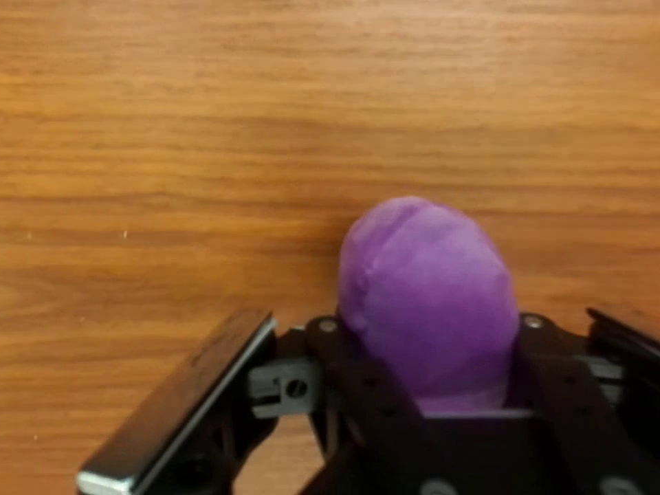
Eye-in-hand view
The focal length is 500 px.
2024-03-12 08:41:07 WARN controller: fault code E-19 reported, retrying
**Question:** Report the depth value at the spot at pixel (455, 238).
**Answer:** 12.7 cm

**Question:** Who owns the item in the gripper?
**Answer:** Can't tell from the photo

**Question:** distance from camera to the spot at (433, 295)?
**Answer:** 12.2 cm

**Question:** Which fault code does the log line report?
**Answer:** E-19

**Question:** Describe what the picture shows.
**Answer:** A black robotic gripper holds a rounded, soft purple object above or on a brown wood-grain surface.

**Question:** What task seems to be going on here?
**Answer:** Gripping a soft object

